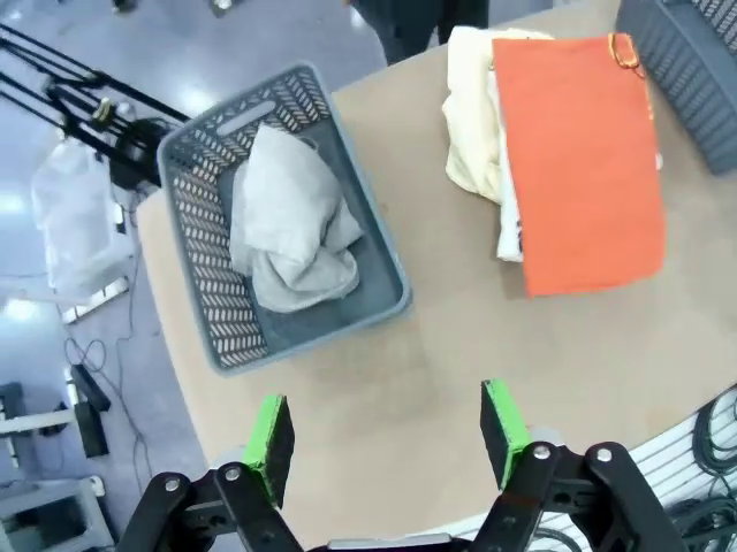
the camera and the surface at x=131, y=345 less than 400 centimetres apart? (Y/N)
Y

What is the direct line distance between the surface at x=591, y=58 and the surface at x=468, y=383? Roughly is fine. Spell it out.
Forty centimetres

What distance is the surface at x=468, y=383 from the camera at? Roughly is fine. Spell it out.
Forty-seven centimetres

Need depth of the surface at x=309, y=201 from the camera. Roughly is fine. Spell it out.
Forty-three centimetres

From the camera's viewpoint, is the surface at x=195, y=130 closer in than the surface at x=591, y=58? (Y/N)
N

From where the camera is, is the surface at x=261, y=495 the more distant one compared to the surface at x=658, y=93? (Y/N)
N

